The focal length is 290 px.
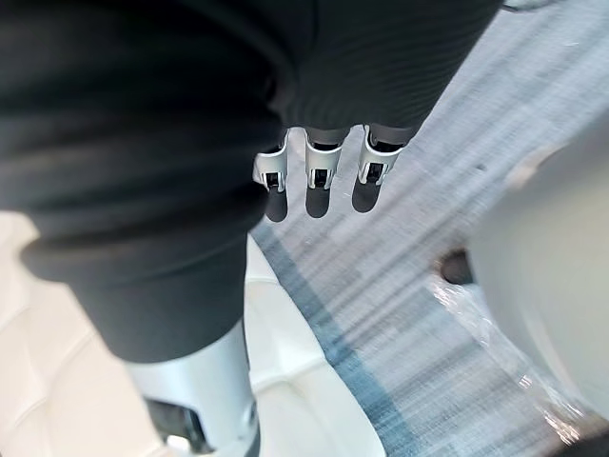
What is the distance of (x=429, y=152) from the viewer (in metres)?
0.595

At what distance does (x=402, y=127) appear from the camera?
94 millimetres

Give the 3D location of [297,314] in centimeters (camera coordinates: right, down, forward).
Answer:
(0.0, 15.7, 61.0)

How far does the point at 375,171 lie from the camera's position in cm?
15.0

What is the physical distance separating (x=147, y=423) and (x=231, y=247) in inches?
14.27

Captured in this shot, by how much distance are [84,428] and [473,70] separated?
34.49 inches

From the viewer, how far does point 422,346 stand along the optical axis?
571 millimetres

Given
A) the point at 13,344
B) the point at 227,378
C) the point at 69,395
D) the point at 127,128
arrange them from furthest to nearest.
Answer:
the point at 13,344
the point at 69,395
the point at 227,378
the point at 127,128

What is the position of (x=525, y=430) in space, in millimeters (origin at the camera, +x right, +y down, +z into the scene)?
(391, 326, 488)

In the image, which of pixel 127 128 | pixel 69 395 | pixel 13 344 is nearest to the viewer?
pixel 127 128

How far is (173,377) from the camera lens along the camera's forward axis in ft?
0.215

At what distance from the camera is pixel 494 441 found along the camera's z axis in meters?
0.509

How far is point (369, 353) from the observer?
24.07 inches

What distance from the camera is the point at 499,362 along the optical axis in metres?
0.513

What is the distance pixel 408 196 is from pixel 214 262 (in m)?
0.607

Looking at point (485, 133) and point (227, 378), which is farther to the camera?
point (485, 133)

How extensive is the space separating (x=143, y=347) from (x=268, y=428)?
36.8cm

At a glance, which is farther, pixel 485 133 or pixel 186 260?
pixel 485 133

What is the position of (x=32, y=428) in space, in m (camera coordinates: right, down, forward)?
(-0.420, 0.298, 0.445)

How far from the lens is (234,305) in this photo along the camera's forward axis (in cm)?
6.9

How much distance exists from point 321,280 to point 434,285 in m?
0.238

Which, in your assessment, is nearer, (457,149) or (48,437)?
(48,437)
